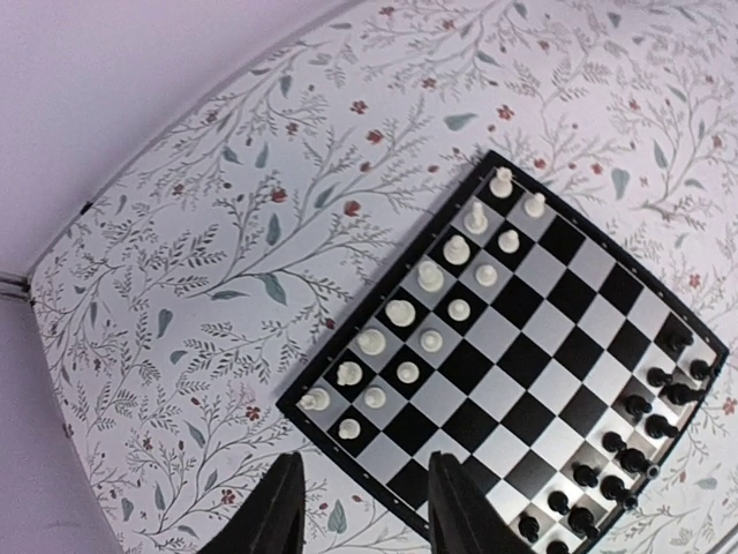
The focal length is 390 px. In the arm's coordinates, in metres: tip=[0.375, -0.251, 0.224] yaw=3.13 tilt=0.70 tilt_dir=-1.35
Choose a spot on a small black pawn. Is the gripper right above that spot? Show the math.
Small black pawn: pixel (660, 427)
Going straight down, the gripper lands at: (418, 401)
Offset right in the image ≈ 0.192 m
Offset up in the image ≈ -0.035 m
Image right, in the arm's axes = (cos(yaw), sin(yaw)) = (cos(3.13), sin(3.13)) = (-1.000, 0.012)
Image up, in the arm's axes = (-sin(yaw), cos(yaw)) = (-0.012, -1.000)
Move = offset right × image right + offset up × image up = 0.192 × (-1.000, 0.012) + (-0.035) × (-0.012, -1.000) = (-0.192, 0.037) m
Target = tip + move = (0.375, -0.251) + (-0.192, 0.037) = (0.183, -0.214) m
Length of the move = √((-0.192)² + 0.037²) = 0.196 m
Lined up (within 0.02 m)? 0.196 ≥ 0.02, so no
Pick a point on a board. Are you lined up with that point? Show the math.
Board: pixel (524, 387)
Going straight down, the gripper lands at: (418, 401)
Offset right in the image ≈ 0.080 m
Offset up in the image ≈ 0.008 m
Image right, in the arm's axes = (cos(yaw), sin(yaw)) = (cos(3.13), sin(3.13)) = (-1.000, 0.012)
Image up, in the arm's axes = (-sin(yaw), cos(yaw)) = (-0.012, -1.000)
Move = offset right × image right + offset up × image up = 0.080 × (-1.000, 0.012) + 0.008 × (-0.012, -1.000) = (-0.080, -0.007) m
Target = tip + move = (0.375, -0.251) + (-0.080, -0.007) = (0.295, -0.258) m
Length of the move = √((-0.080)² + (-0.007)²) = 0.080 m
Lined up (within 0.02 m)? 0.080 ≥ 0.02, so no
